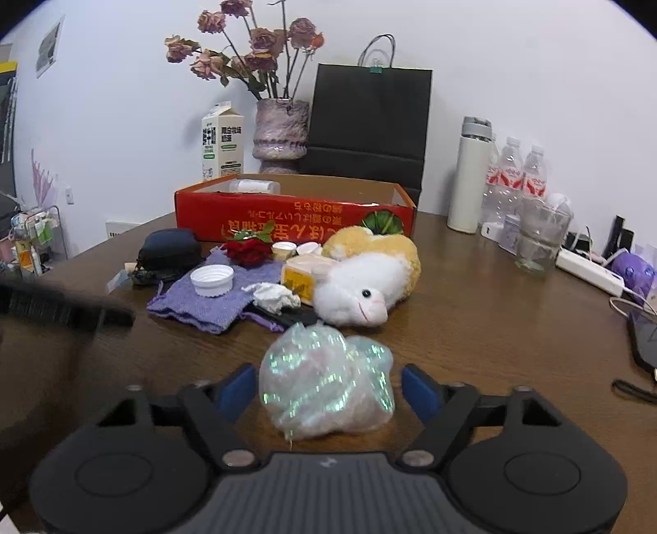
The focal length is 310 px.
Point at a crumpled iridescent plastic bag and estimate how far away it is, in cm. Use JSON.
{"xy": [327, 380], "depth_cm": 12.3}
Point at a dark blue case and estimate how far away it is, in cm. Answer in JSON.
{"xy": [168, 248], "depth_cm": 27.5}
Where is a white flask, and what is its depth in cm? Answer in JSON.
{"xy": [468, 176], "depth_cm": 50.8}
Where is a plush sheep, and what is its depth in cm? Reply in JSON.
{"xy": [366, 283], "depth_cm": 22.9}
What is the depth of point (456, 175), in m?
0.529
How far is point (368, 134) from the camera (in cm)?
56.8
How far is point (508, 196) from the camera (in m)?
0.578
